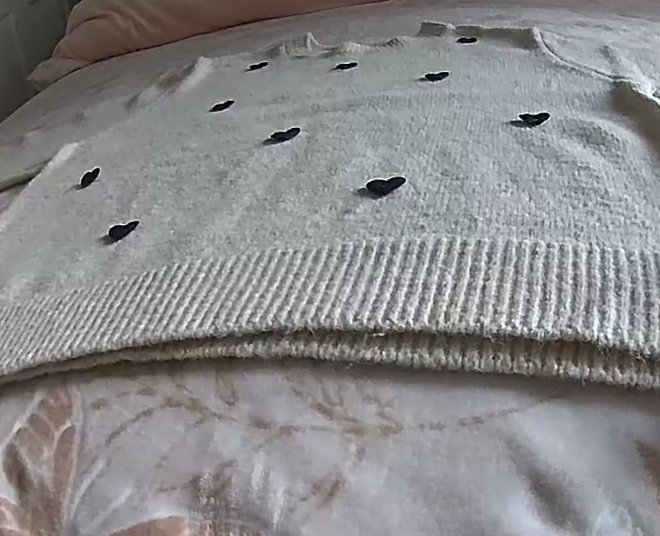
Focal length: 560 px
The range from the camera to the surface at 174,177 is 38.0 centimetres.
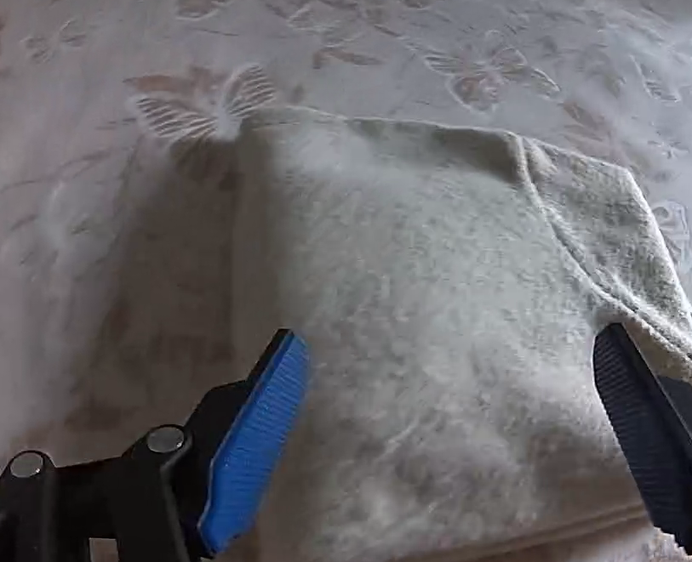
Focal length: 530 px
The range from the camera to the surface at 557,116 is 44.0 centimetres.
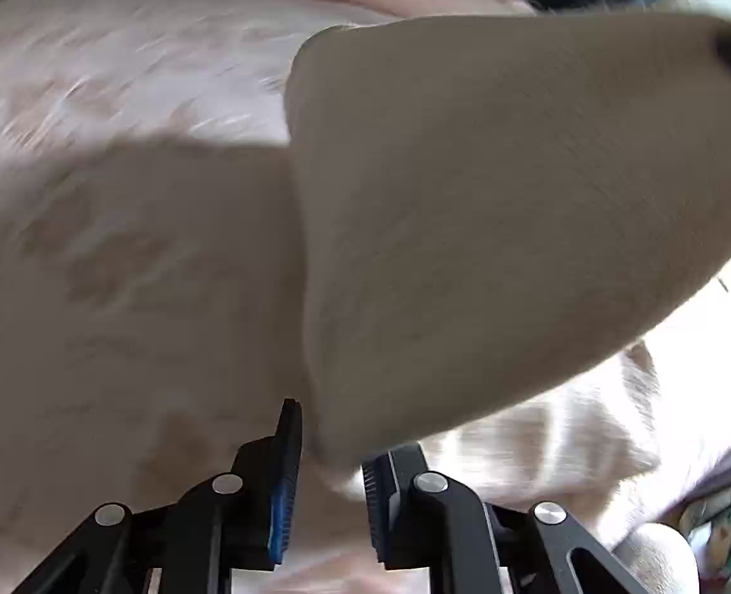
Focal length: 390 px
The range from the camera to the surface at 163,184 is 21.6 centimetres.
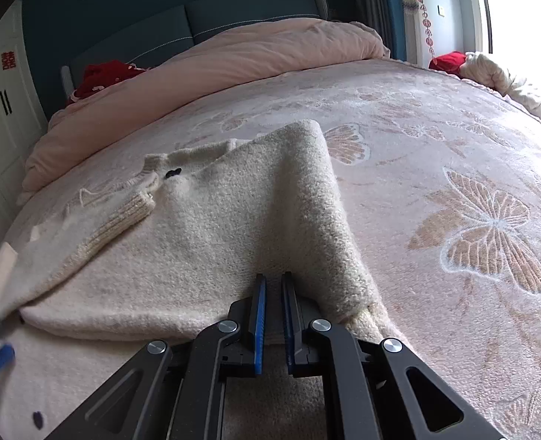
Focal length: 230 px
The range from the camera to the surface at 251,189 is 18.5 centimetres.
